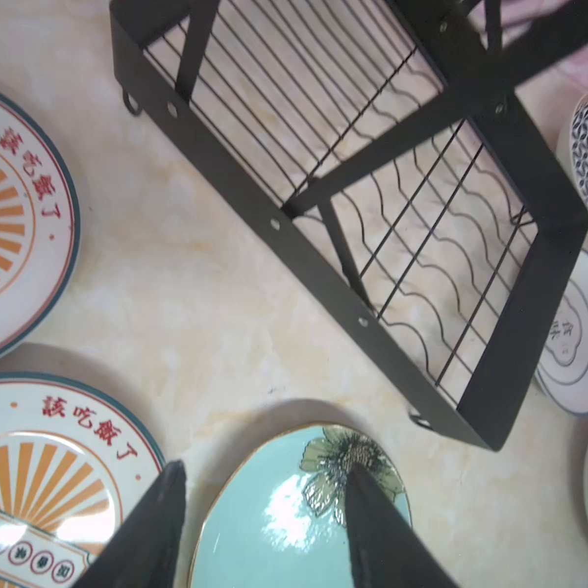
Operator: Along the approach direction, how far is the rack at pixel (x=263, y=78) past the fingertips?
Robot: 28.0 centimeters
Operator: Identify whether the end effector should move up or down in the wrist image to point at the rack at pixel (x=263, y=78).
Robot: up
